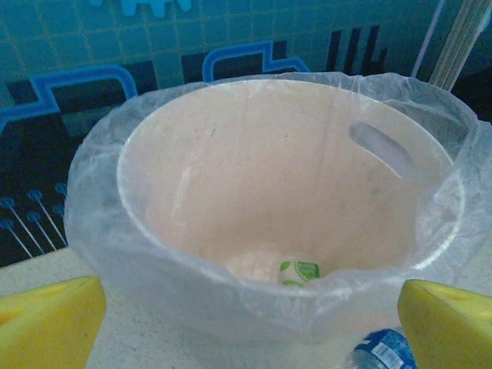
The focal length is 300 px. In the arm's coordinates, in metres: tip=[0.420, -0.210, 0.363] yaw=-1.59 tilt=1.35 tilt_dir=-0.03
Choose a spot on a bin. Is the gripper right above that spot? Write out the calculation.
Bin: at (154, 254)
Where the gripper would land: (247, 352)
Offset right in the picture: about -0.049 m
Offset up in the picture: about 0.046 m
Picture right, in the arm's axes = (cos(yaw), sin(yaw)) = (cos(-1.59), sin(-1.59)) = (-0.019, -1.000)
Picture up, in the arm's axes = (-sin(yaw), cos(yaw)) = (1.000, -0.019)
Move = offset right * picture right + offset up * picture up = -0.049 * (-0.019, -1.000) + 0.046 * (1.000, -0.019) = (0.047, 0.048) m
Target = tip + move = (0.420, -0.210) + (0.047, 0.048) = (0.467, -0.162) m
Distance to move = sqrt(0.047^2 + 0.048^2) = 0.067 m
Lined up (within 0.02 m)? 0.067 >= 0.02, so no
